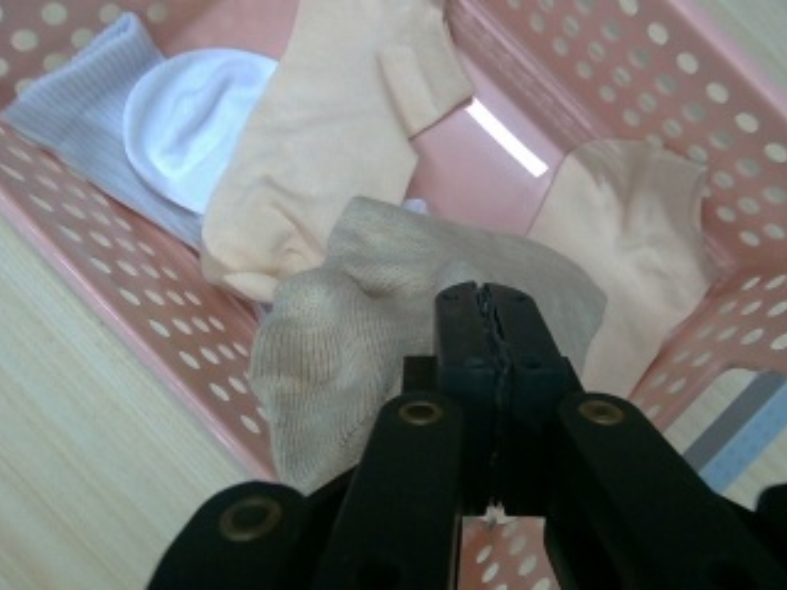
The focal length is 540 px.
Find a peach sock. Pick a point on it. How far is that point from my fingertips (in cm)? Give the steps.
Where the fingertips would meet: at (474, 325), depth ≈ 11.2 cm
Peach sock: at (333, 136), depth ≈ 23.7 cm
Ahead = object depth − fingertip depth = 23.7 − 11.2 = 12.5 cm
Right of the fingertips ≈ -5.3 cm
Down from the fingertips ≈ -7.7 cm
Straight-line distance = √(ahead² + right² + down²) = √(12.5² + (-5.3)² + (-7.7)²) = 15.6 cm
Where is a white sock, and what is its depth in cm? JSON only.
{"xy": [193, 116], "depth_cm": 24.1}
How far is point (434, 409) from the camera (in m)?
0.07
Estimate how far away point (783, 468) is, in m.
0.25
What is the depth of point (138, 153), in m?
0.23
